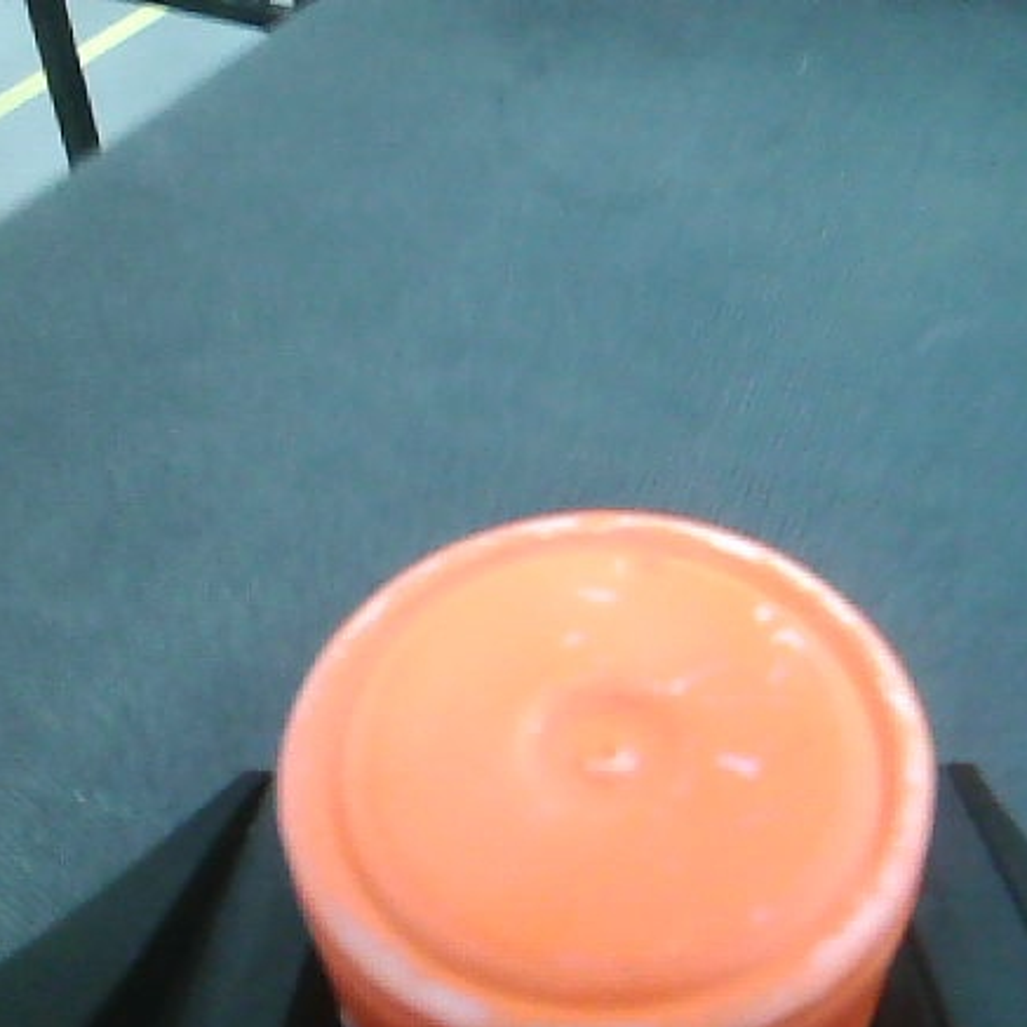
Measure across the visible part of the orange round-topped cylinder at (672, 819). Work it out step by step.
Actual size ≈ 4.4 cm
Endpoints: (278, 819), (934, 819)
Size in pixels = 934 − 278 = 656 px
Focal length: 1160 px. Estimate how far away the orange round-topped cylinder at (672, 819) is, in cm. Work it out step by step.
Distance = focal length × actual size / size in pixels = 1160 × 4.4 / 656 = 7.8 cm
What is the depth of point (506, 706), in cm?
8.4
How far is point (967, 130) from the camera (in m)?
0.400
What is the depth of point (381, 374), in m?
0.303
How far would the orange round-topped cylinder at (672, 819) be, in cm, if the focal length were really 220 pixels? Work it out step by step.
Distance = focal length × actual size / size in pixels = 220 × 4.4 / 656 = 1.5 cm
